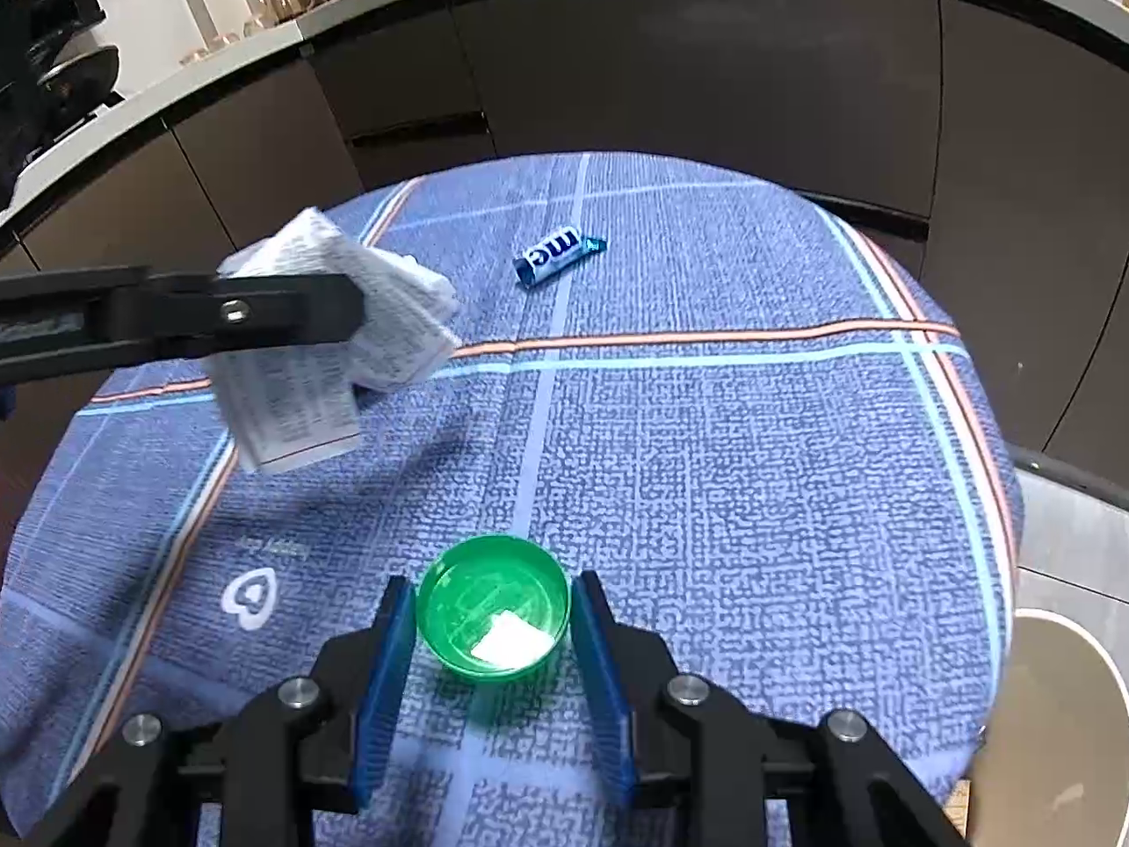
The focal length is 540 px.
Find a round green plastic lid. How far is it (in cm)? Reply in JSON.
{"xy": [495, 599], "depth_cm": 12.8}
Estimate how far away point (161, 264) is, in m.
0.73
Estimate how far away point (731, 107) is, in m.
0.55
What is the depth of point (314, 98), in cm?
85.3
